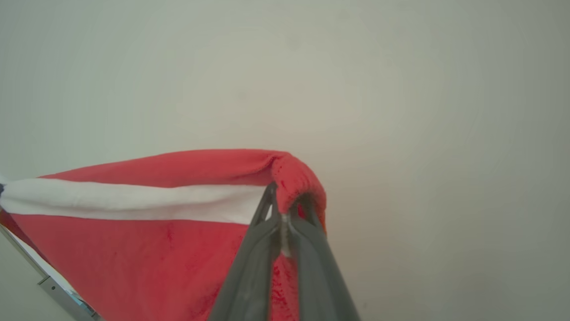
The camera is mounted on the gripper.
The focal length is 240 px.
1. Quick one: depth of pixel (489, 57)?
19.7cm
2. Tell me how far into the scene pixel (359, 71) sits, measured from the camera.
26.6cm
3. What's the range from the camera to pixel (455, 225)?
25.3cm
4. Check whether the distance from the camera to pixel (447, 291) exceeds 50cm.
no
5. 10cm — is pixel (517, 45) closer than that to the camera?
no
